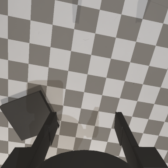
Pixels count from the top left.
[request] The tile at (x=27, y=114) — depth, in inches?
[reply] 9.6 in
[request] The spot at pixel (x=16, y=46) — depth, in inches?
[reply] 8.4 in
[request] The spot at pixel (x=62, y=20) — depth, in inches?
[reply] 7.9 in
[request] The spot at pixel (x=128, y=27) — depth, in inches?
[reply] 7.9 in
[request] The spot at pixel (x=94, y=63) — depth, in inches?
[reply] 8.6 in
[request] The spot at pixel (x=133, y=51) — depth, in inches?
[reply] 8.4 in
